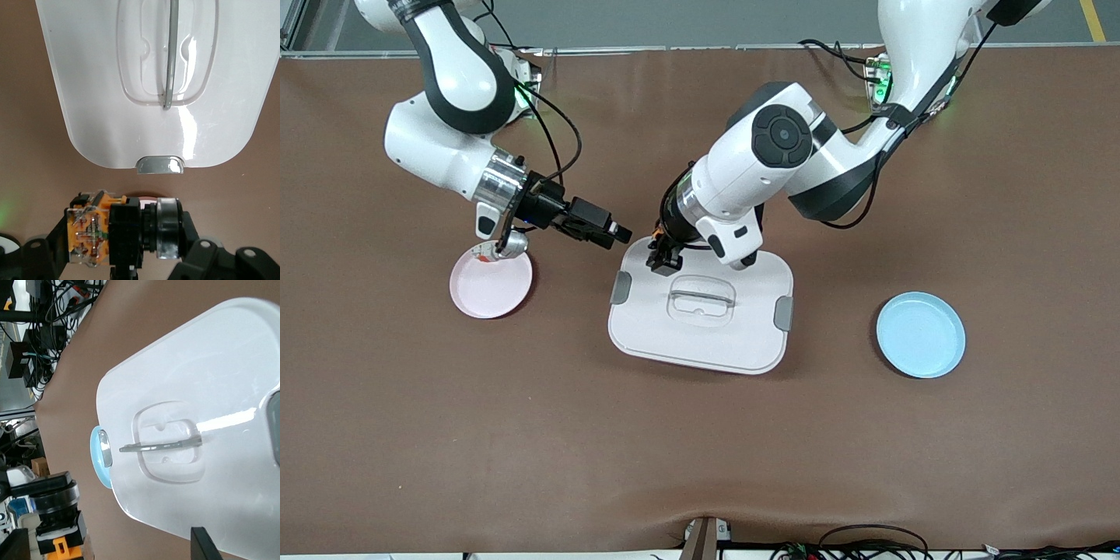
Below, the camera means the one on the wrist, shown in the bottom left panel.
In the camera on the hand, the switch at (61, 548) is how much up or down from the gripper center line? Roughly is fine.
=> Down by 5 cm.
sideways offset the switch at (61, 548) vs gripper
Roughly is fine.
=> Left by 5 cm.
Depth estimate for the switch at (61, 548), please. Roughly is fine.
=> 24 cm.
